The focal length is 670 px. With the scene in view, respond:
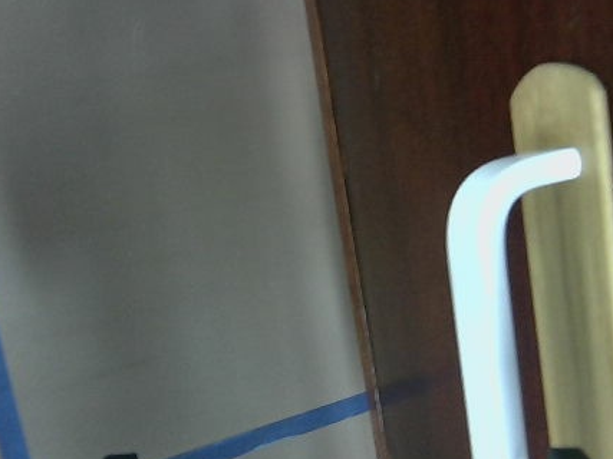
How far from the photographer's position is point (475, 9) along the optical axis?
195 millimetres

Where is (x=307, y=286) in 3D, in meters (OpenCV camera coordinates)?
(0.001, 0.027, 0.314)

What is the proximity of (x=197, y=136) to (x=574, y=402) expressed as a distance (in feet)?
0.608

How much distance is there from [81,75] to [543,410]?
0.700 feet

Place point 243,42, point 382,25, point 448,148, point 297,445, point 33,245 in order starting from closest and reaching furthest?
1. point 448,148
2. point 382,25
3. point 33,245
4. point 243,42
5. point 297,445

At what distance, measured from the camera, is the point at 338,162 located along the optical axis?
30.4 centimetres

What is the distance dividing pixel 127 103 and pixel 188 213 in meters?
0.053

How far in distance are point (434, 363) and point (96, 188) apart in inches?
6.09

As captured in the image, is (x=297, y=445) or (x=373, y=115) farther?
(x=297, y=445)

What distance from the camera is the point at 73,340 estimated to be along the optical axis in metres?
0.277

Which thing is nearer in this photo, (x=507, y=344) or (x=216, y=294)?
(x=507, y=344)

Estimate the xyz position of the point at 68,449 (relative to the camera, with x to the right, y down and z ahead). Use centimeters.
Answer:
(-10.1, 9.3, 27.9)

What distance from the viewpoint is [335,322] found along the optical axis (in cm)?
32.0

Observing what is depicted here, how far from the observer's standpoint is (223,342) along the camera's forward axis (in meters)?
0.301

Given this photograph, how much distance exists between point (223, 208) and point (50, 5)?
0.359 ft

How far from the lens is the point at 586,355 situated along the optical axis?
0.565 feet

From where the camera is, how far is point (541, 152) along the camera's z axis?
0.164 m

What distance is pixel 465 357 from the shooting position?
0.165 metres

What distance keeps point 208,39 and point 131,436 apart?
17.7cm

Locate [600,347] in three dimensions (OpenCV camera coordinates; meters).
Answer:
(0.073, 0.029, 0.167)

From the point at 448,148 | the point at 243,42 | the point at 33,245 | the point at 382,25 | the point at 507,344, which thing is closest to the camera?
the point at 507,344

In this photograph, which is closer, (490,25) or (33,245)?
(490,25)

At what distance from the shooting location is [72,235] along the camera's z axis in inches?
10.80
